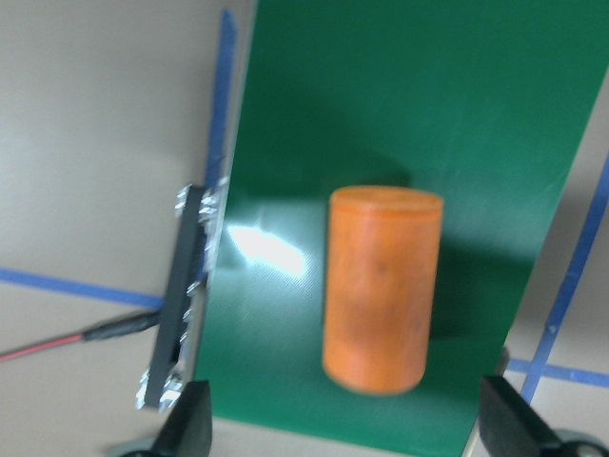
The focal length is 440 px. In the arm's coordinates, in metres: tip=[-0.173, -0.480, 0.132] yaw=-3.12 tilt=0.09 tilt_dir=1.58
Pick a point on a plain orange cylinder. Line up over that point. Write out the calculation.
Plain orange cylinder: at (383, 285)
Going straight down, the gripper lands at: (335, 342)
Offset right in the image ≈ 0.020 m
Offset up in the image ≈ 0.030 m
Image right, in the arm's axes = (cos(yaw), sin(yaw)) = (cos(-3.12), sin(-3.12)) = (-1.000, -0.022)
Image up, in the arm's axes = (-sin(yaw), cos(yaw)) = (0.022, -1.000)
Move = offset right · image right + offset up · image up = 0.020 · (-1.000, -0.022) + 0.030 · (0.022, -1.000) = (-0.019, -0.030) m
New position = tip + move = (-0.173, -0.480) + (-0.019, -0.030) = (-0.192, -0.510) m
Distance to move = √((-0.019)² + (-0.030)²) = 0.036 m
Lined up before moving (within 0.02 m)? 0.036 ≥ 0.02, so no
